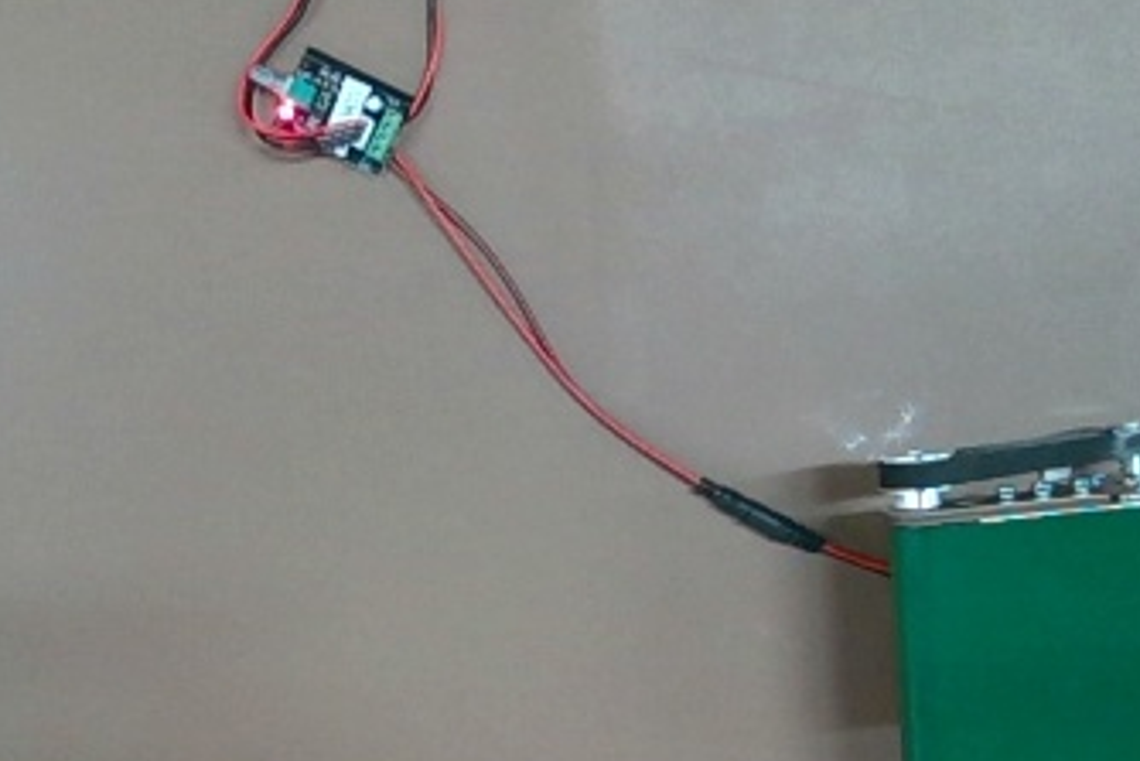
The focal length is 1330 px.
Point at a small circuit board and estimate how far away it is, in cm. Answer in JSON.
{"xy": [339, 97], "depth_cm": 53.8}
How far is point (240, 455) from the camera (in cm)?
57.1
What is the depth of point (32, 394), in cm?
56.9
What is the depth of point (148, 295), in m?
0.562
